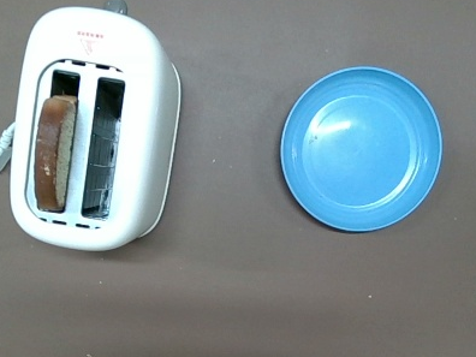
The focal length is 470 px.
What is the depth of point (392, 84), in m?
0.564
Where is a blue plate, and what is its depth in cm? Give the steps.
Position in the image: (362, 135)
Endpoints: (361, 67), (361, 231)
Size in the image = 231 − 67 = 164 px
True size ≈ 19.9 cm
Distance = focal length × true size / size in the image = 470 × 19.9 / 164 = 57.0 cm
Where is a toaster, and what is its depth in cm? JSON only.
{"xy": [90, 57], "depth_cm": 41.9}
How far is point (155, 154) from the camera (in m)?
0.458
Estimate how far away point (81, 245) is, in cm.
44.4
